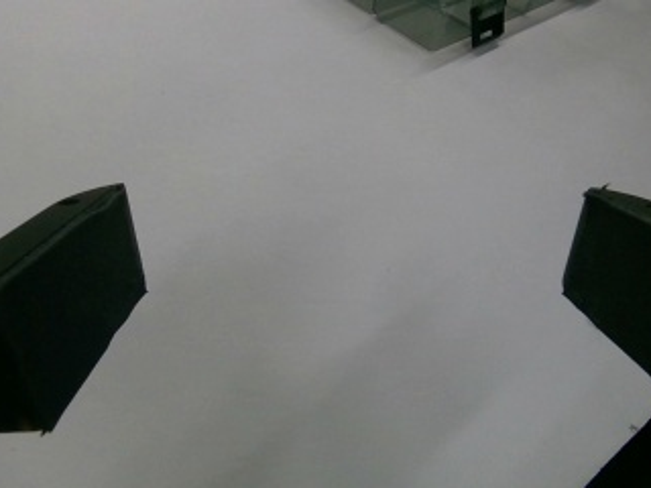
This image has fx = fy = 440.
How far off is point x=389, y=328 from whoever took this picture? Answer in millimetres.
174
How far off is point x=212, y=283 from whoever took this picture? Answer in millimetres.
187
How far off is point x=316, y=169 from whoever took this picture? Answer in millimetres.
229
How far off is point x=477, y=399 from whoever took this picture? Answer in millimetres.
158
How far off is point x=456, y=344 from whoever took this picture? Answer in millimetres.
170
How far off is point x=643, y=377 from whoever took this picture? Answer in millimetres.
163
